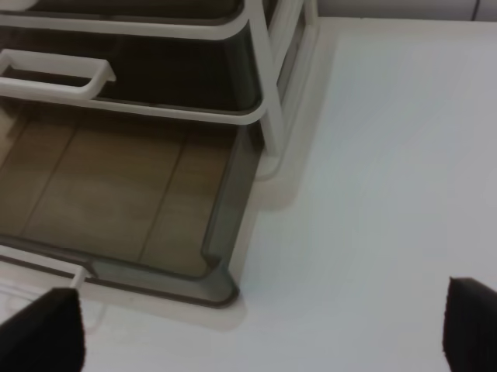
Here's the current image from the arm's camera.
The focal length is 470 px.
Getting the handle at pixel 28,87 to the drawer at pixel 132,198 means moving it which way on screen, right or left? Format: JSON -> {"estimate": "right"}
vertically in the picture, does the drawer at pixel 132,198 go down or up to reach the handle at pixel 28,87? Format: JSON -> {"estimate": "up"}
